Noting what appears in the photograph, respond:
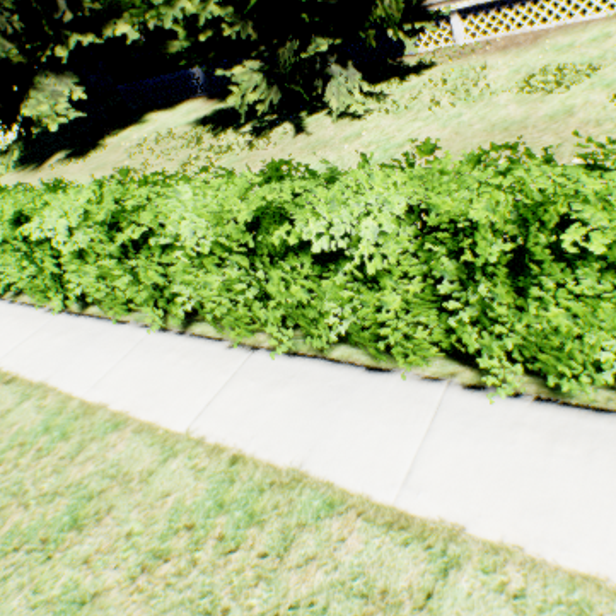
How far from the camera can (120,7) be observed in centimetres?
1553

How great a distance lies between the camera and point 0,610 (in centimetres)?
461

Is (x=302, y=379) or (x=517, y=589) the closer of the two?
(x=517, y=589)

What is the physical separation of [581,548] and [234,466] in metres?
2.66

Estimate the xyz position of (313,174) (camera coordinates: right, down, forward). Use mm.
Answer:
(56, -1335, 5274)

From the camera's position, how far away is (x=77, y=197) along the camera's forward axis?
23.0ft

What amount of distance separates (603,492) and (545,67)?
9.34m

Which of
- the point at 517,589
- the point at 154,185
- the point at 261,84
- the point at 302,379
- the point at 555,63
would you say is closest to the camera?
the point at 517,589

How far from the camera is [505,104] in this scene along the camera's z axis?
9.33m

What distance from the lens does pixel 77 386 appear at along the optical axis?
671cm

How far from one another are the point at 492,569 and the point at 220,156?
10.9 metres

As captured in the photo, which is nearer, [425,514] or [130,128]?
[425,514]

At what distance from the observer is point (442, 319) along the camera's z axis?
4.60m

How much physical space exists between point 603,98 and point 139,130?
15.1 meters

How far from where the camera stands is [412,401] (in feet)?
15.4

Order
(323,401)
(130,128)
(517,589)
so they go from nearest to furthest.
(517,589)
(323,401)
(130,128)

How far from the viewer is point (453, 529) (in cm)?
376

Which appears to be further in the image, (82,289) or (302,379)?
(82,289)

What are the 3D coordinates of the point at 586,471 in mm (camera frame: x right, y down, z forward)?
(1837, 1050, 3712)

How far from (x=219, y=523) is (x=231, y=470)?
0.46 m

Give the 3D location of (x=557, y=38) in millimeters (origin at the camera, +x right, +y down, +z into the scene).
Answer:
(5699, -6152, 11422)

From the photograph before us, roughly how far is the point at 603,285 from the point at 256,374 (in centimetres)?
342

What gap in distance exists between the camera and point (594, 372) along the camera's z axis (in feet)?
13.5
